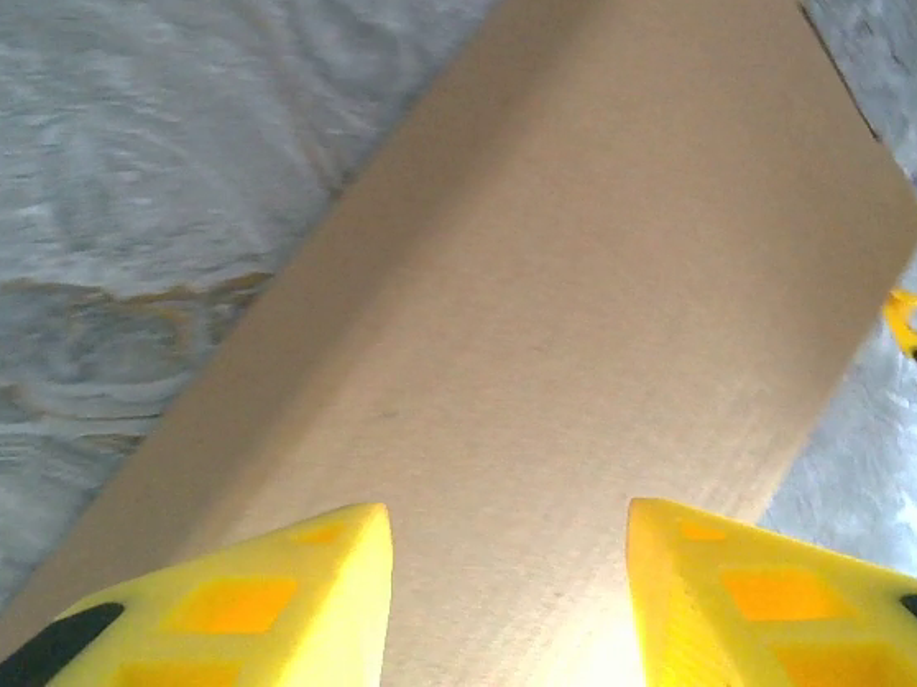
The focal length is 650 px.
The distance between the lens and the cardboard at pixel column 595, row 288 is 166 mm.
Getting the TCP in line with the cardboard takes 23 mm right and 1 mm up.
